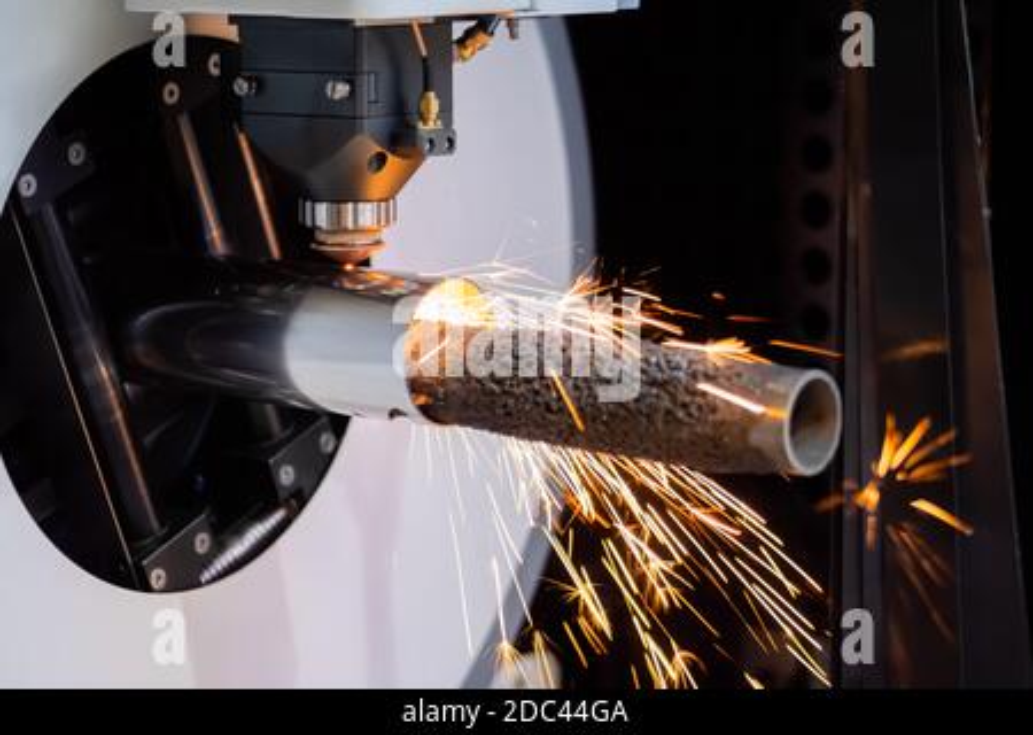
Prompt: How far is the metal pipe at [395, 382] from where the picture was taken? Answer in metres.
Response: about 1.27 m

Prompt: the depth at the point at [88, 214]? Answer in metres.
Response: about 1.38 m

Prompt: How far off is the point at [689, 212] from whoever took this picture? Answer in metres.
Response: about 1.67 m

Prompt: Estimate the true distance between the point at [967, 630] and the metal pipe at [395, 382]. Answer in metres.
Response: about 0.41 m

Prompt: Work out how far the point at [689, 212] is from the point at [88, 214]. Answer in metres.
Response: about 0.44 m

